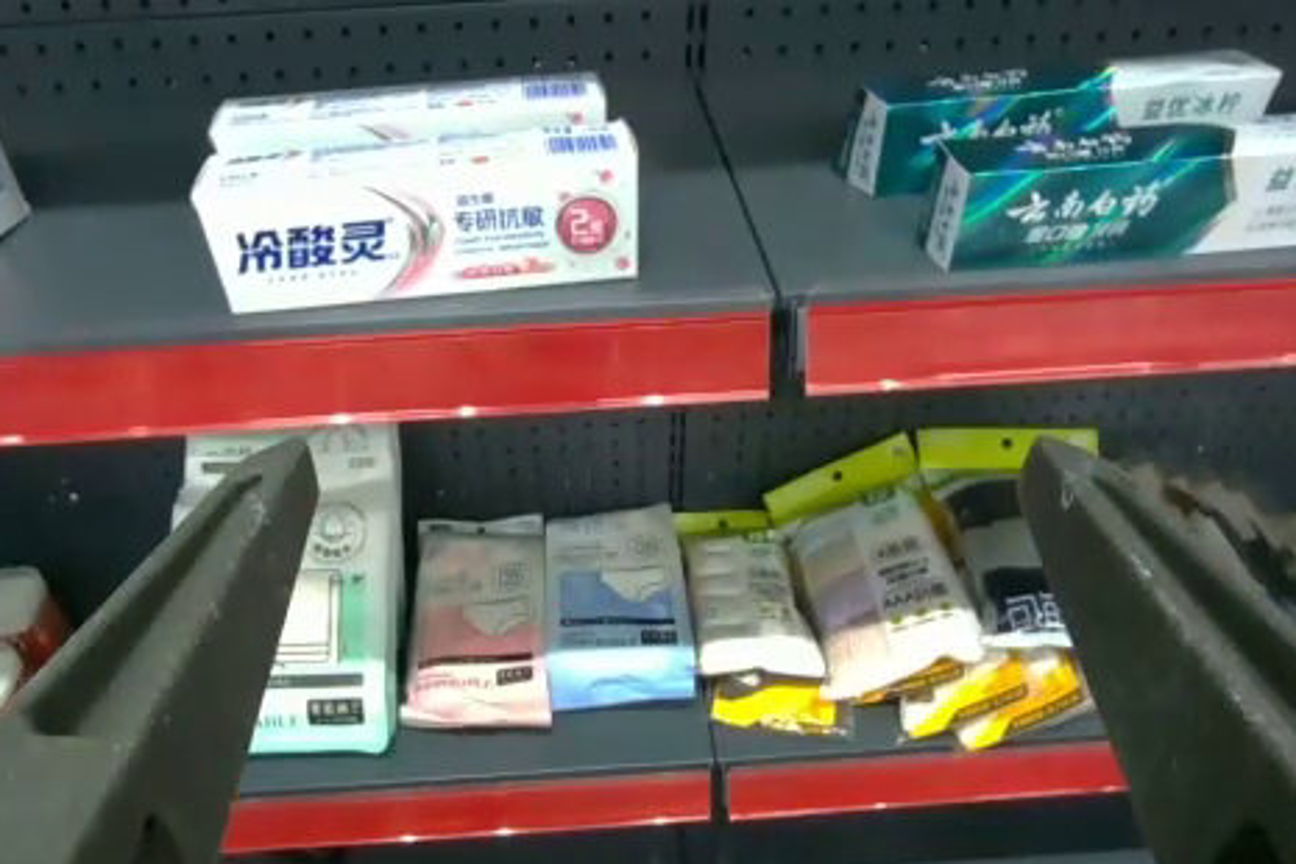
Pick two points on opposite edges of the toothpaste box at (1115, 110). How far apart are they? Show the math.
Physical size ≈ 22.3 cm
Endpoints: (846, 144), (1271, 91)
Size in pixels = √((1271 - 846)² + (144 - 91)²) = 428 px
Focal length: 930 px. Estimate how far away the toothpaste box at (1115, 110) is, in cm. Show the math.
Distance from the camera = focal length × physical size / size in pixels = 930 × 22.3 / 428 = 48.5 cm
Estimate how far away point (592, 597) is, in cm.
77.2
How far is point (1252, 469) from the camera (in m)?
0.894
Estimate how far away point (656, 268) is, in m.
0.430
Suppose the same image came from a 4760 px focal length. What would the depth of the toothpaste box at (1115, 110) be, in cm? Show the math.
Distance from the camera = focal length × physical size / size in pixels = 4760 × 22.3 / 428 = 248.0 cm
